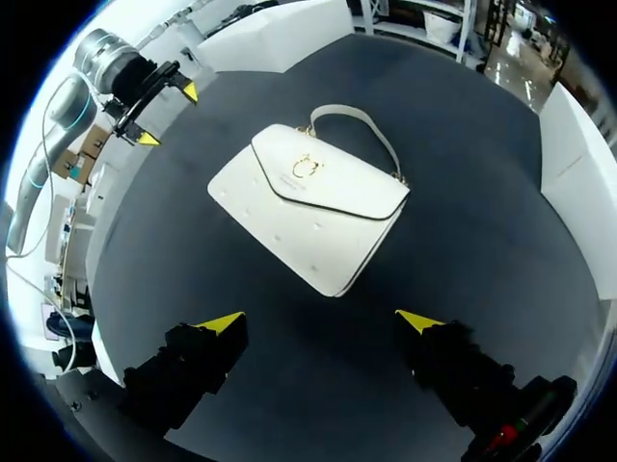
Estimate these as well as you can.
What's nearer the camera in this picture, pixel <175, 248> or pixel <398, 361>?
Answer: Pixel <398, 361>, it seems.
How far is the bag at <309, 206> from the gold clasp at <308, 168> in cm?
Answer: It comes to 4.1 cm.
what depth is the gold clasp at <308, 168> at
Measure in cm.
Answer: It's about 19.5 cm away.
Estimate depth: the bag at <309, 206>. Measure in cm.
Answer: Somewhere near 18.7 cm.
